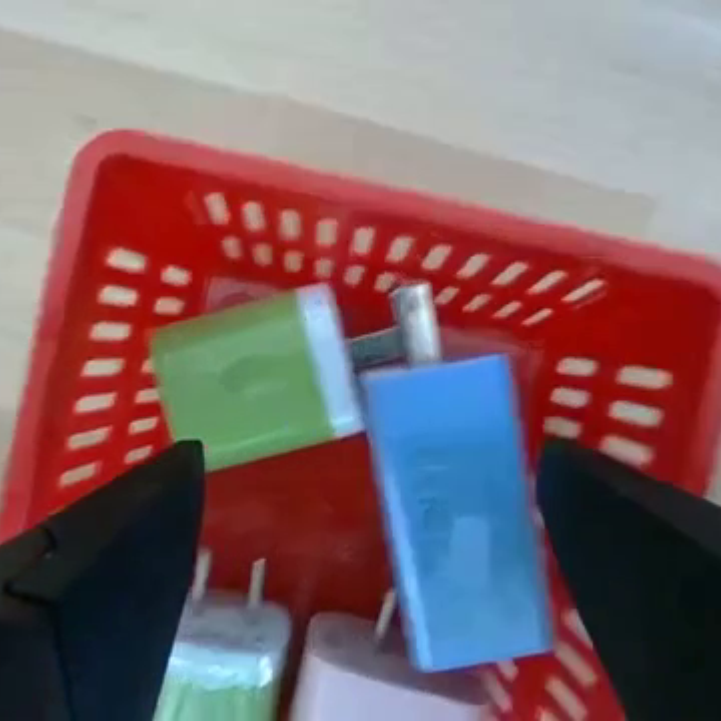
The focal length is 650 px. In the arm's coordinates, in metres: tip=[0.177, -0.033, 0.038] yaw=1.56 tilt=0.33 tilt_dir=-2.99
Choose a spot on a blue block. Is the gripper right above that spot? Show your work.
Blue block: pixel (443, 413)
Going straight down, the gripper lands at: (381, 463)
Gap right in the image: about 0.011 m
Gap up in the image: about 0.009 m
Image right, in the arm's axes = (cos(yaw), sin(yaw)) = (cos(1.56), sin(1.56)) = (0.011, 1.000)
Image up, in the arm's axes = (-sin(yaw), cos(yaw)) = (-1.000, 0.011)
Move = gap right * image right + gap up * image up = 0.011 * (0.011, 1.000) + 0.009 * (-1.000, 0.011) = (-0.009, 0.011) m
New position = tip + move = (0.177, -0.033) + (-0.009, 0.011) = (0.168, -0.022) m
Distance to move = sqrt((-0.009)^2 + 0.011^2) = 0.014 m
Lined up (within 0.02 m)? 0.014 < 0.02, so yes
